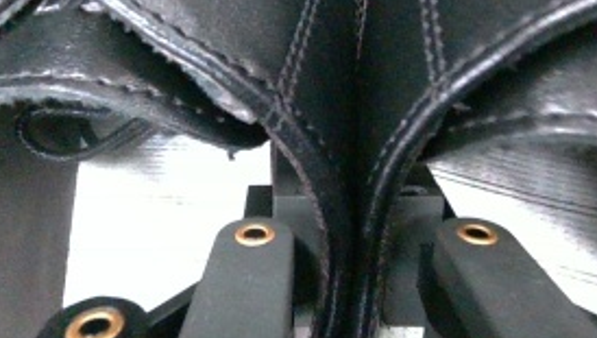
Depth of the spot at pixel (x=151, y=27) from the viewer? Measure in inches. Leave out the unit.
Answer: 2.5
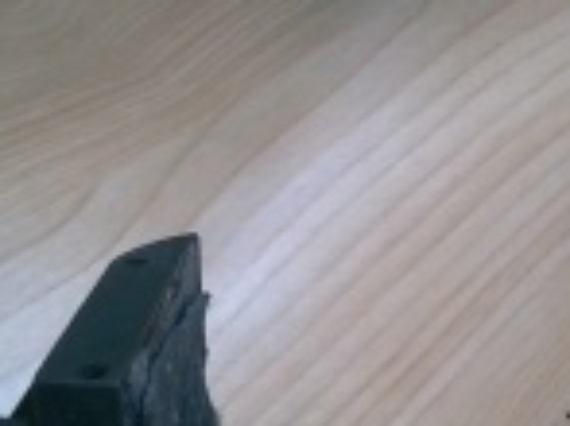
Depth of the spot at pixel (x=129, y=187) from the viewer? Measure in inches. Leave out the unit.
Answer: 7.0
